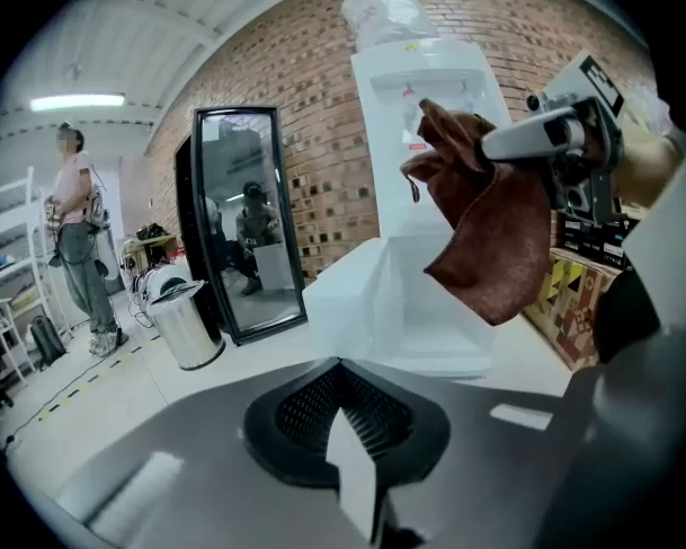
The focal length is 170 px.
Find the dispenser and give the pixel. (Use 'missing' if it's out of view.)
[388, 157]

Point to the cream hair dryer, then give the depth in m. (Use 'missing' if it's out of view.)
missing

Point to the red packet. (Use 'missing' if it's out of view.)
missing

